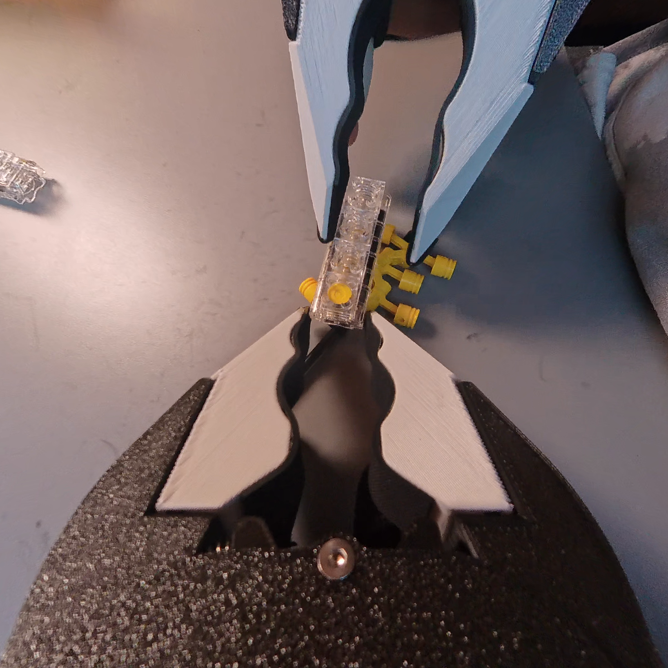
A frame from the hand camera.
Comparing how far the spot at pixel x=239, y=485 and the spot at pixel x=638, y=372 are from the camera, the farther is the spot at pixel x=638, y=372.
Comparing how far the spot at pixel x=458, y=96 and the spot at pixel x=312, y=474 are from the camera, the farther is the spot at pixel x=312, y=474.
Comparing how far the spot at pixel x=257, y=365 and the spot at pixel x=203, y=372 are from the camera, the farther is the spot at pixel x=203, y=372.
Measured from the camera, the spot at pixel x=564, y=389 is 0.142 meters away.
The spot at pixel x=257, y=365 lies at a distance from the spot at pixel x=239, y=485 of about 0.042 meters.
